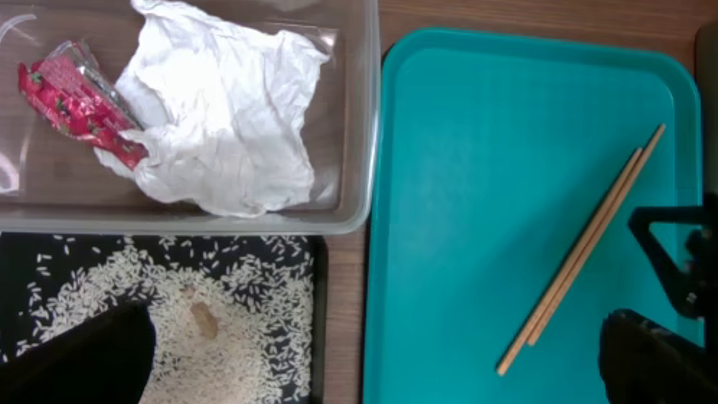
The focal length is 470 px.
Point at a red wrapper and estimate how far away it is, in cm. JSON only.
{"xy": [75, 110], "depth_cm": 34.3}
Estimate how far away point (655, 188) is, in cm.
44.1
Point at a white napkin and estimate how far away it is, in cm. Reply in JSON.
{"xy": [228, 117], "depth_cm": 37.6}
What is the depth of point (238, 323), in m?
0.372
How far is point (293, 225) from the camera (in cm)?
31.3
